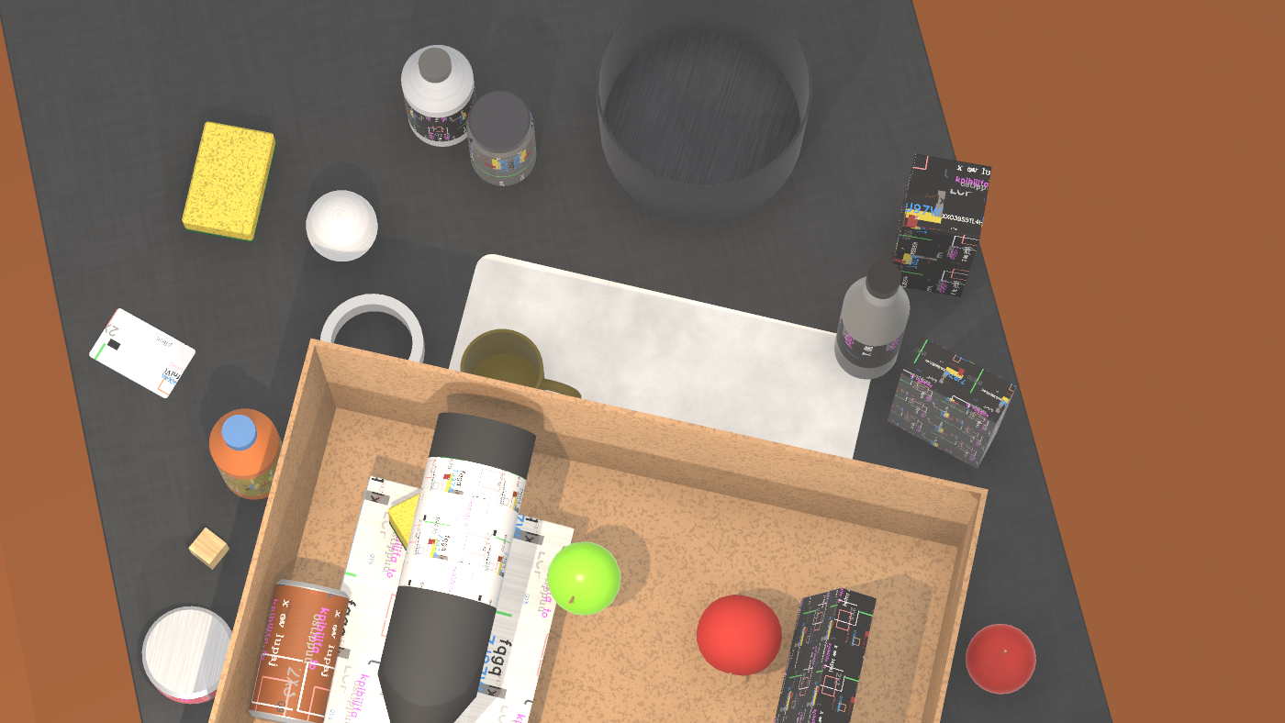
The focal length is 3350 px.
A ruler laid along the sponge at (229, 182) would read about 0.4 feet.
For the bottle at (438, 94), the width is 0.2 feet.
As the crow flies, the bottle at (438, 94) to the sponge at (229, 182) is 0.7 feet.
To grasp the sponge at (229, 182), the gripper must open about 0.2 feet.
